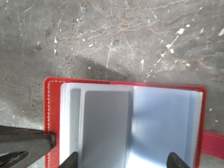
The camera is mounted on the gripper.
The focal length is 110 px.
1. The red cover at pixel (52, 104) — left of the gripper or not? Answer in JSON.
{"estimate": true}
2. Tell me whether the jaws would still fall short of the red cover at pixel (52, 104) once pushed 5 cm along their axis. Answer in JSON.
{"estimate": false}
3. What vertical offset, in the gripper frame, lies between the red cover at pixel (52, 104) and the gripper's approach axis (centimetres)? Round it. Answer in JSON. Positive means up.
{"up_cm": 4}
